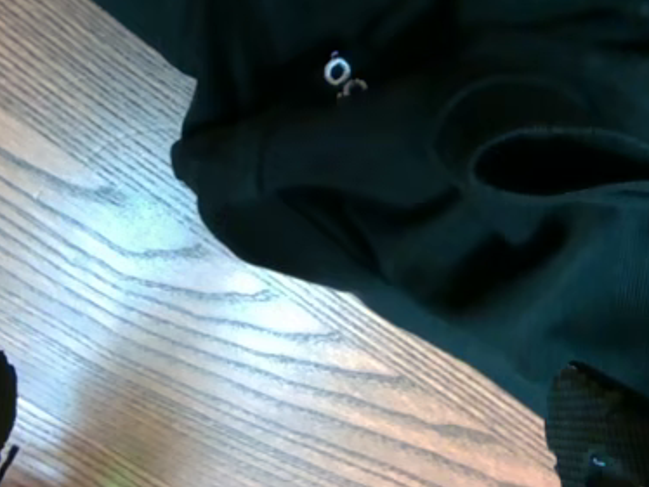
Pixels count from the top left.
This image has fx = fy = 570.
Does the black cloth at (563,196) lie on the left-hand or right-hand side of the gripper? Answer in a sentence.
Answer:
The black cloth is positioned to the gripper's right.
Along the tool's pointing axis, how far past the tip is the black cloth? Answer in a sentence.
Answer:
In the gripper's forward direction, the gap from the tips to the black cloth measures 7.4 centimeters.
